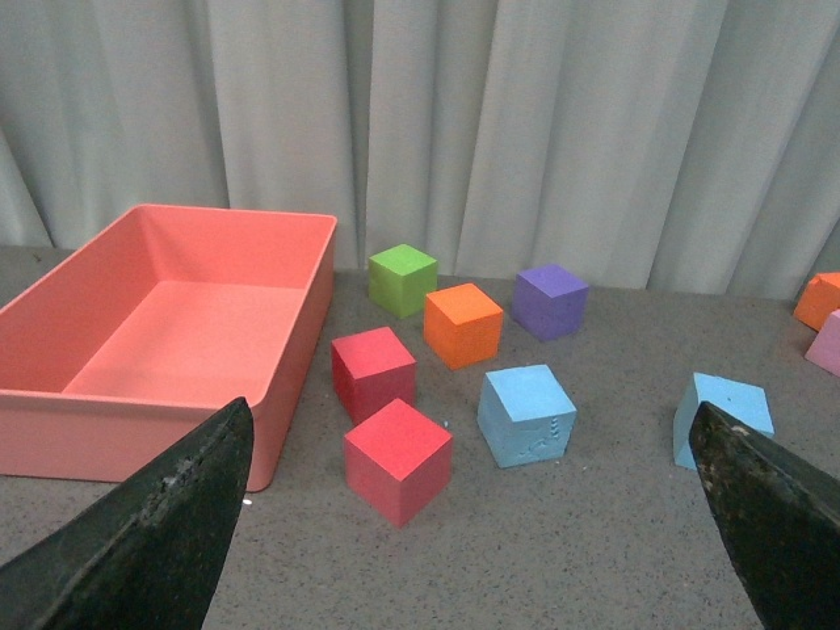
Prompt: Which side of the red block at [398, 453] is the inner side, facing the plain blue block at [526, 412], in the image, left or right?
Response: right

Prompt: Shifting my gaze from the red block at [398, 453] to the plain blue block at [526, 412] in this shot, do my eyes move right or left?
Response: right

